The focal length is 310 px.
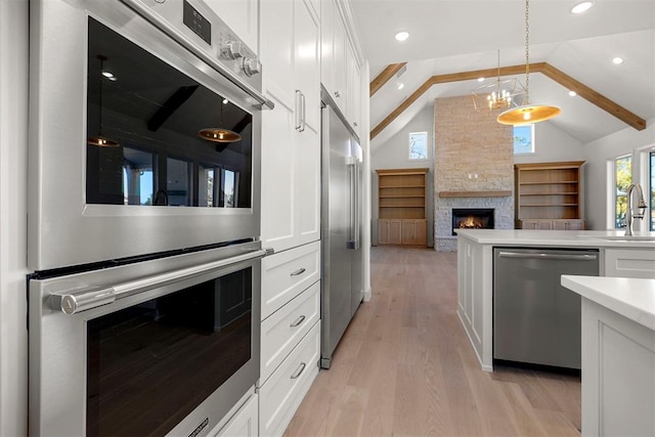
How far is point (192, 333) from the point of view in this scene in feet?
2.64

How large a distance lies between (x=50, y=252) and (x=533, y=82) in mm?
10025

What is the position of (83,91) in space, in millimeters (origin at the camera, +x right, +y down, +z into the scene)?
(-414, -215, 523)

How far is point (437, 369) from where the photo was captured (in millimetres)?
2066

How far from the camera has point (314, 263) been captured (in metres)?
1.84

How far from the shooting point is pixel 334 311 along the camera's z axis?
2.12 m

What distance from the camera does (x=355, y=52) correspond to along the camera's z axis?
3262mm

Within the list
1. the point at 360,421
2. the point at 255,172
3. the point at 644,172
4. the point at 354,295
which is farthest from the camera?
the point at 644,172

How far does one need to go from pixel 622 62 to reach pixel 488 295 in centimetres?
600

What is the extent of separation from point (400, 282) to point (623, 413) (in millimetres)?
3945

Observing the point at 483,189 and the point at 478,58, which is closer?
the point at 478,58

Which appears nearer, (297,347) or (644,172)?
(297,347)

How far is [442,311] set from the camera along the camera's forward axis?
329cm

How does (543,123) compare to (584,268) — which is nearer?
(584,268)

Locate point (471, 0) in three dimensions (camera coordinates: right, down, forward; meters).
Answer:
(1.23, -1.86, 2.63)

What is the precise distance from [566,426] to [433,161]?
8.29m

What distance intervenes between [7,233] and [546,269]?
242 centimetres

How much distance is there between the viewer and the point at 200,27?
0.80 m

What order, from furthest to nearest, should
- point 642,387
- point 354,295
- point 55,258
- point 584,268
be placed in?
point 354,295, point 584,268, point 642,387, point 55,258

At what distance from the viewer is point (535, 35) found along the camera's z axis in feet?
10.6

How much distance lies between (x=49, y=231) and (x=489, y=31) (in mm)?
3914

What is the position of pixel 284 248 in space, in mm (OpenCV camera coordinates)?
(-193, 131, 1366)

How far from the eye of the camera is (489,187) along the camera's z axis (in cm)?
820
